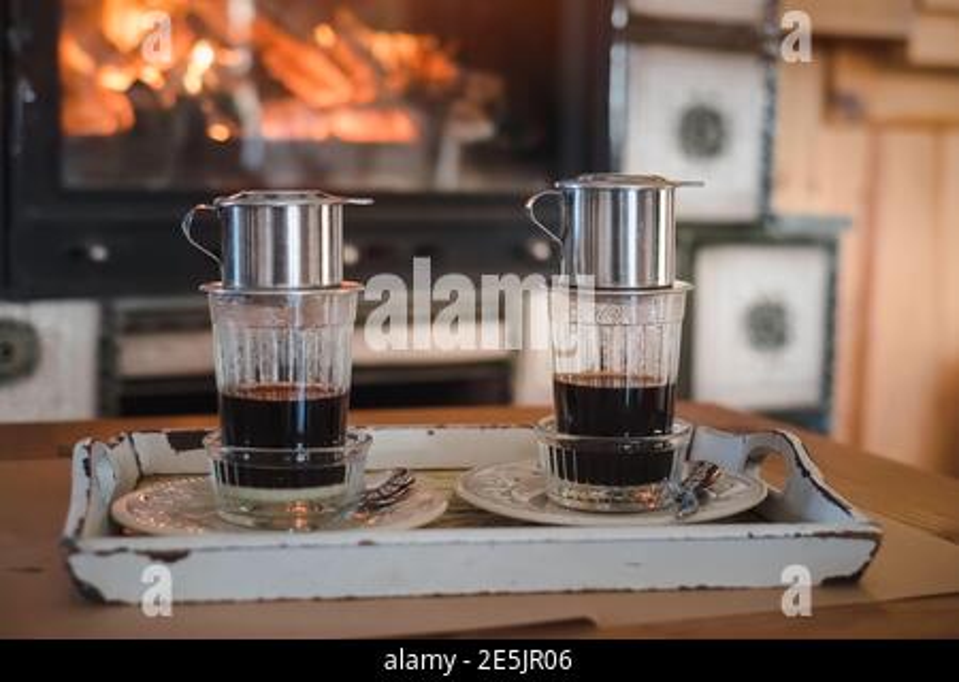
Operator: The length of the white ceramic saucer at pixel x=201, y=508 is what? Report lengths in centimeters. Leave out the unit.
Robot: 15.4
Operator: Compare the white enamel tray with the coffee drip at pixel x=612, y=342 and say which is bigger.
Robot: white enamel tray
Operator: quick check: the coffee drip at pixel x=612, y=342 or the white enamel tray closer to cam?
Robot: white enamel tray
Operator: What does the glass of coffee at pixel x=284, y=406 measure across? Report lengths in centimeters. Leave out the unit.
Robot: 6.0
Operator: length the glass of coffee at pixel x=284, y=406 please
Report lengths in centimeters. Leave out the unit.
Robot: 10.9
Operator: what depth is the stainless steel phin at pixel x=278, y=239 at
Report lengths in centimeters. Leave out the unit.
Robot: 92.1
